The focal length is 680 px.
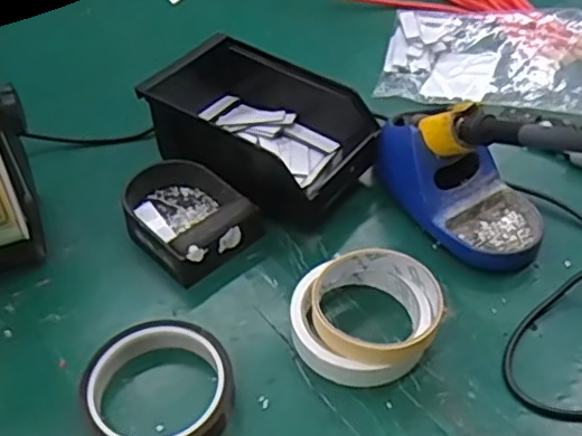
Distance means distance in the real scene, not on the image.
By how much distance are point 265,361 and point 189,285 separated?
0.085m

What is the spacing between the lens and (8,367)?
0.451 metres

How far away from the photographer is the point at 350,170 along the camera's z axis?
0.530m

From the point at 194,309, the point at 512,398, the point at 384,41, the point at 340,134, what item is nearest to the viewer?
the point at 512,398

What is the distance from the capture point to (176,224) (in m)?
0.527

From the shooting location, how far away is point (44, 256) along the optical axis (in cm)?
51.0

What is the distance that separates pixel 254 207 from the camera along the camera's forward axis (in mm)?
506

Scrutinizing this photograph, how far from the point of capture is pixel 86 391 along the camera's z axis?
0.413 m

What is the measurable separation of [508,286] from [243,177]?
211 millimetres

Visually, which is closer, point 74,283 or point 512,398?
point 512,398

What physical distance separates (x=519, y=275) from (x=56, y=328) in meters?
0.333

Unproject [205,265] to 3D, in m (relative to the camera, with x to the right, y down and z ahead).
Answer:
(-0.061, 0.034, 0.489)

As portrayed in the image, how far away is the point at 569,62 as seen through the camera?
666 mm

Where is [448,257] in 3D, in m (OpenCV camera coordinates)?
(0.118, 0.030, 0.504)

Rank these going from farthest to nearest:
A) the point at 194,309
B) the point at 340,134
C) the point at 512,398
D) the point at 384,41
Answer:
1. the point at 384,41
2. the point at 340,134
3. the point at 194,309
4. the point at 512,398

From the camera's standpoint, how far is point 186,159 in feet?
1.768

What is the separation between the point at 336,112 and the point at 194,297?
20.7 centimetres

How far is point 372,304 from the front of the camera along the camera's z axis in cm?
48.0

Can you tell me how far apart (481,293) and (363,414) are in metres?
0.131

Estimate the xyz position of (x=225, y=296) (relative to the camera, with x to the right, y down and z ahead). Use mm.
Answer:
(-47, 57, 488)

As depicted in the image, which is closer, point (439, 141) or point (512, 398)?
point (512, 398)

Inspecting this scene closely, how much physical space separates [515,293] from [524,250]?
0.109 feet

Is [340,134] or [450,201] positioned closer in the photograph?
[450,201]
